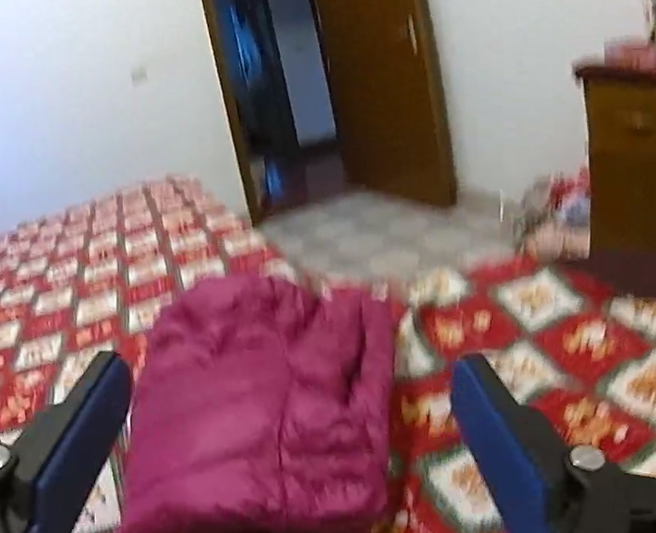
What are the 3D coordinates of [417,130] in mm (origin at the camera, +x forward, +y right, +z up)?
(2458, 473, 705)

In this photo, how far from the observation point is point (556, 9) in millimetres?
1459

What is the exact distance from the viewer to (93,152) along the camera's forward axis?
88.55 inches

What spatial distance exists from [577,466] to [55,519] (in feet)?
0.311

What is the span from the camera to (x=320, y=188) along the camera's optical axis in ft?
10.984

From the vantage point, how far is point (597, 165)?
105.2 centimetres

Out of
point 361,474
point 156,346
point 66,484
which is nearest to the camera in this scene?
point 66,484

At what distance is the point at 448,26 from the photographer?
203.9 centimetres

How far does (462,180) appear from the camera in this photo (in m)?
2.404

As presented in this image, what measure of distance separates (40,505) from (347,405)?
0.927 feet

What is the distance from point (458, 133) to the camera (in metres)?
2.311

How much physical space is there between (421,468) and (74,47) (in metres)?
2.518

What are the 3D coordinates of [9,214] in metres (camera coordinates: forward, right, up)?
(2.090, -1.607, 0.246)

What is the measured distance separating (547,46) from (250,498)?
1.861 metres

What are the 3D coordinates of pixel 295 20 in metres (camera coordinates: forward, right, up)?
(3.855, -0.258, 2.126)

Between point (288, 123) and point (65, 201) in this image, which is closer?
point (65, 201)

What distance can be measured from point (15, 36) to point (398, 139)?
2136mm

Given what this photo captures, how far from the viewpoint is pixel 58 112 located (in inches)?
82.89

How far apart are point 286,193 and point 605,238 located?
2.475 metres

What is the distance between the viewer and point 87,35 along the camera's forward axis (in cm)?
206.7

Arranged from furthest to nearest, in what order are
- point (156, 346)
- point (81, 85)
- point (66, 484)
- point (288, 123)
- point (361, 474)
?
point (288, 123) > point (81, 85) > point (156, 346) > point (361, 474) > point (66, 484)

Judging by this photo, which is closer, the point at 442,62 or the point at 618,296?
the point at 618,296

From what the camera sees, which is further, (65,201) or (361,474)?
(65,201)
